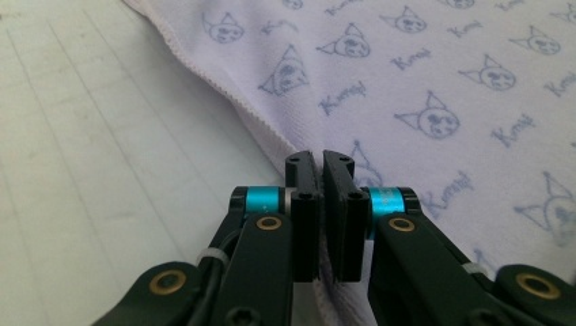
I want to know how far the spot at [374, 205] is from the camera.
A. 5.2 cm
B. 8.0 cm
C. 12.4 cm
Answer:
B
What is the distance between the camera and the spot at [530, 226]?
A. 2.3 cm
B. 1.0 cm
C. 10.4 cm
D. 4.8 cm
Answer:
C
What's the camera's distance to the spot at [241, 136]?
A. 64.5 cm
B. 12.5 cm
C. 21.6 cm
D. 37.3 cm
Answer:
B
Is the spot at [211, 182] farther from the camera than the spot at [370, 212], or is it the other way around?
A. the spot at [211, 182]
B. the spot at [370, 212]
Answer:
A
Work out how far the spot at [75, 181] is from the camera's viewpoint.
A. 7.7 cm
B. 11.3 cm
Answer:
B
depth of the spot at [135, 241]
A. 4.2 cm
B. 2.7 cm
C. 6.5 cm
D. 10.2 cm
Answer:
D
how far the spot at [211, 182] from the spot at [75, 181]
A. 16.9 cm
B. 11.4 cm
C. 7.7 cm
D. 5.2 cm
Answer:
D
